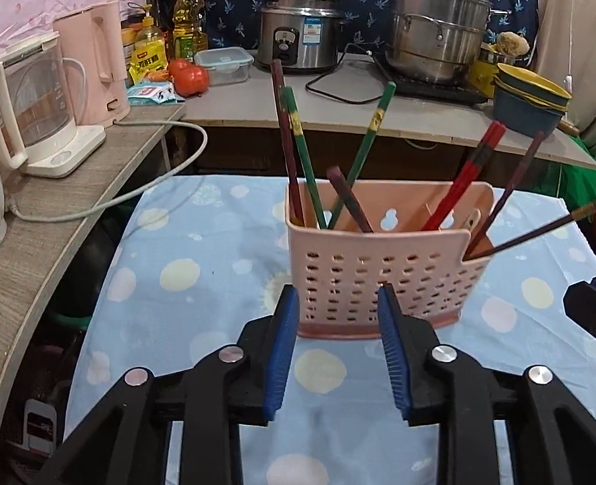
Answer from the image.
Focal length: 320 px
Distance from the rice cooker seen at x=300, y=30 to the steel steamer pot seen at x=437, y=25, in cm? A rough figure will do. That's roughly 35 cm.
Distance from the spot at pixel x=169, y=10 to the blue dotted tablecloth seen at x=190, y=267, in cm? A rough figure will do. That's roughly 106 cm.
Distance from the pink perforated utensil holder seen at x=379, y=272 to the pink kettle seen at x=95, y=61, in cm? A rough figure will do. That's roughly 58 cm.
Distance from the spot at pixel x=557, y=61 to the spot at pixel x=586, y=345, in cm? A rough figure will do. That's roughly 102 cm.
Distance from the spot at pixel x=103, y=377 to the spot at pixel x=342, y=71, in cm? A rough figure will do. That's roughly 94 cm.
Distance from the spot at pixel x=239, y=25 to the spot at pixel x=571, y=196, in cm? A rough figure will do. That's roughly 128 cm.
